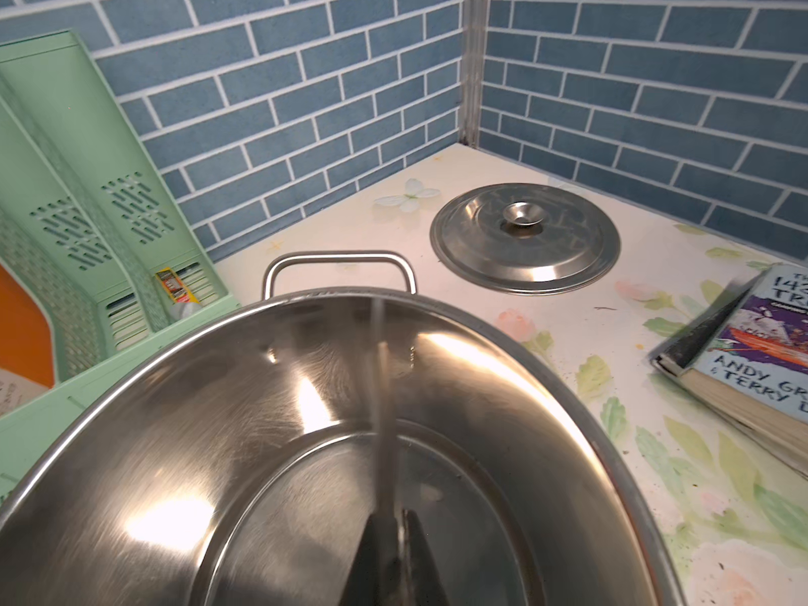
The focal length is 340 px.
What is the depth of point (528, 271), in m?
0.434
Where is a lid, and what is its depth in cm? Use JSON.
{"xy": [523, 238], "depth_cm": 46.5}
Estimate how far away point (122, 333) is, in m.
0.452
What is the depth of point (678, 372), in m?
0.322
